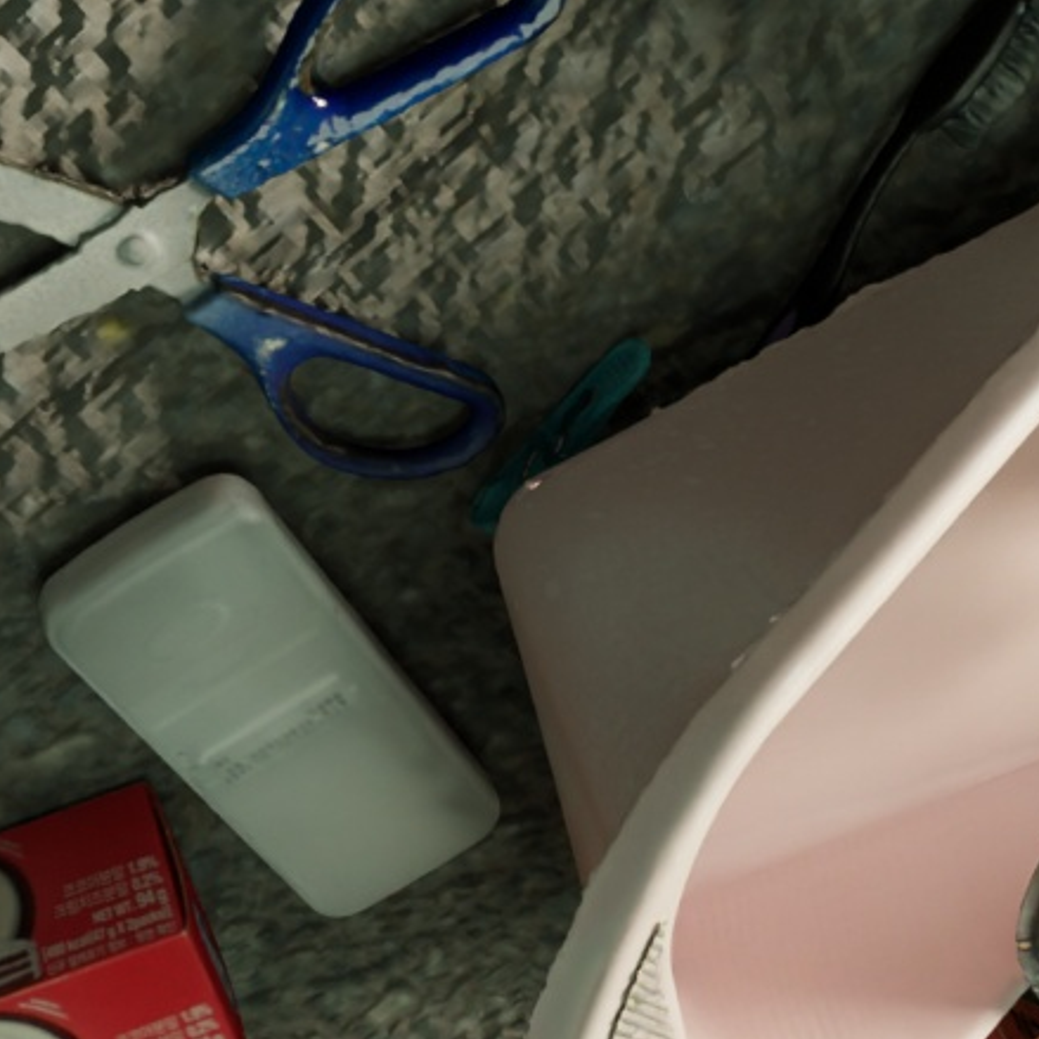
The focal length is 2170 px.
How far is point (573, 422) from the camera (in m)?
0.468
